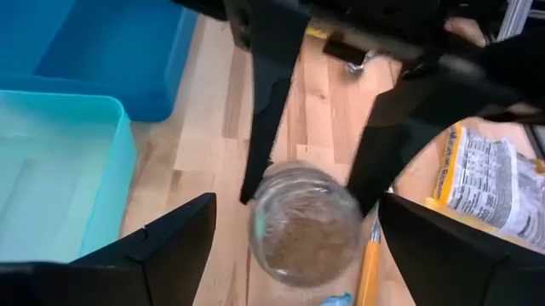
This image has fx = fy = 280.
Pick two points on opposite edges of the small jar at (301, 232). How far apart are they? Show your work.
Real size ≈ 3.8 cm
Edge pixels: (278, 279), (330, 176)
Apparent size = √((330 − 278)² + (279 − 176)²) = 115 px
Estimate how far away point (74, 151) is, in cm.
28.4
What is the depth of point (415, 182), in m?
0.318
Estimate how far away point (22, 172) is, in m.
0.268
